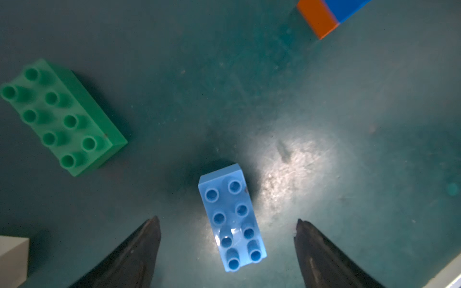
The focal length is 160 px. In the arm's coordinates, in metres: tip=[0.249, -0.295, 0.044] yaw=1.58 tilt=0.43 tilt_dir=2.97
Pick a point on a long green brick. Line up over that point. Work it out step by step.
Long green brick: pixel (50, 99)
Spot straight below the gripper: (227, 218)
Offset right in the image ≈ -0.105 m
Offset up in the image ≈ 0.074 m
Image right, in the arm's axes = (cos(yaw), sin(yaw)) = (cos(1.58), sin(1.58)) = (-0.009, 1.000)
Image up, in the arm's axes = (-sin(yaw), cos(yaw)) = (-1.000, -0.009)
Move = offset right × image right + offset up × image up = -0.105 × (-0.009, 1.000) + 0.074 × (-1.000, -0.009) = (-0.073, -0.106) m
New position = tip + move = (0.249, -0.295) + (-0.073, -0.106) = (0.176, -0.401) m
Length of the move = √((-0.073)² + (-0.106)²) = 0.129 m
Lined up to begin with (within 0.02 m)? 0.129 ≥ 0.02, so no
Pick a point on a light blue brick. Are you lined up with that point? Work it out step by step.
Light blue brick: pixel (223, 189)
Spot straight below the gripper: (227, 218)
Offset right in the image ≈ -0.003 m
Offset up in the image ≈ 0.019 m
Image right, in the arm's axes = (cos(yaw), sin(yaw)) = (cos(1.58), sin(1.58)) = (-0.009, 1.000)
Image up, in the arm's axes = (-sin(yaw), cos(yaw)) = (-1.000, -0.009)
Move = offset right × image right + offset up × image up = -0.003 × (-0.009, 1.000) + 0.019 × (-1.000, -0.009) = (-0.019, -0.003) m
New position = tip + move = (0.249, -0.295) + (-0.019, -0.003) = (0.230, -0.298) m
Length of the move = √((-0.019)² + (-0.003)²) = 0.019 m
Lined up (within 0.02 m)? 0.019 < 0.02, so yes
